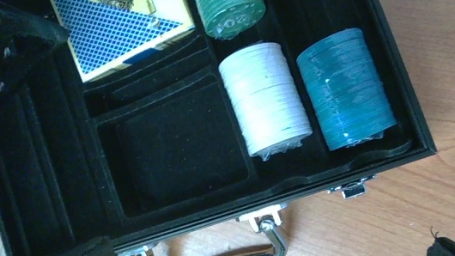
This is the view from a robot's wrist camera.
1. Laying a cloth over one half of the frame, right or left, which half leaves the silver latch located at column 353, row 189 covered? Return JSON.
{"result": "right"}
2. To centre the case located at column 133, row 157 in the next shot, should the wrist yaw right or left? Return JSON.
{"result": "left"}
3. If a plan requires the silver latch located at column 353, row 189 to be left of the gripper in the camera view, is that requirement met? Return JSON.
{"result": "no"}
